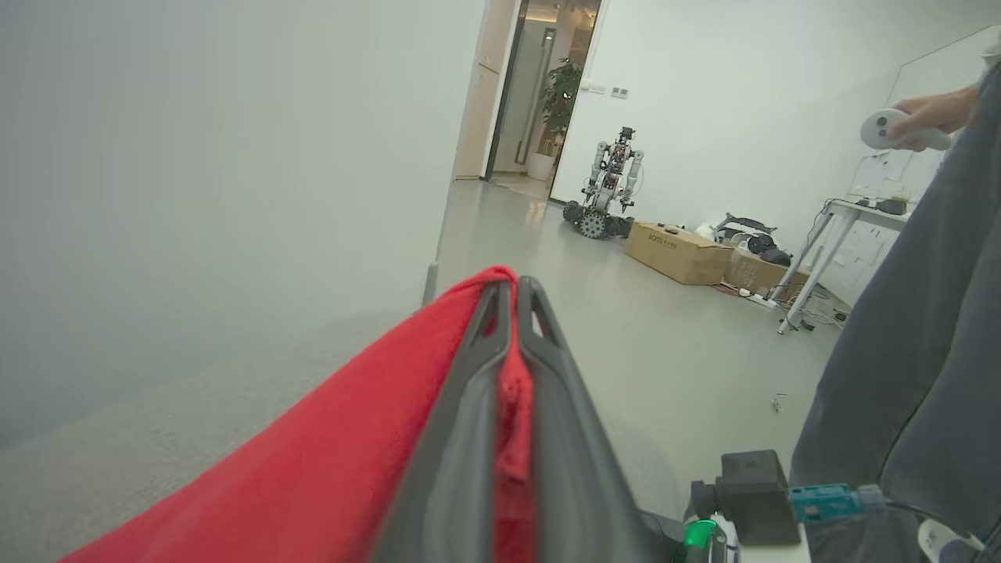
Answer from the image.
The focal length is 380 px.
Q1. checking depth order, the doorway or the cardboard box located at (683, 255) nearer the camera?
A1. the cardboard box

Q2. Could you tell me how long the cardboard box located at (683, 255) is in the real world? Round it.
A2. about 0.6 m

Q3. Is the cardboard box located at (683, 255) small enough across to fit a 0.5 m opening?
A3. yes

